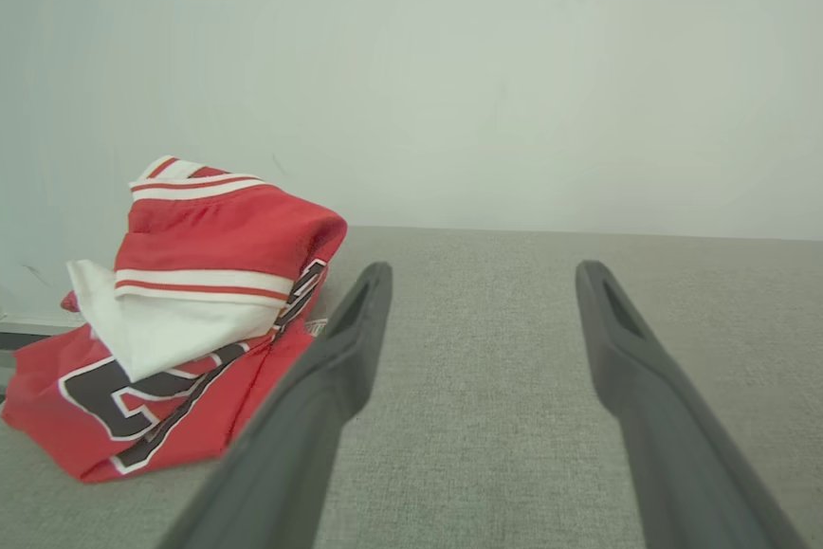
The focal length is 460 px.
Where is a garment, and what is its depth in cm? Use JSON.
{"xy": [134, 398], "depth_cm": 21.9}
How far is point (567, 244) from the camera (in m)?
0.460
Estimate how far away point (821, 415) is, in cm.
25.7
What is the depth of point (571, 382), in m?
0.278
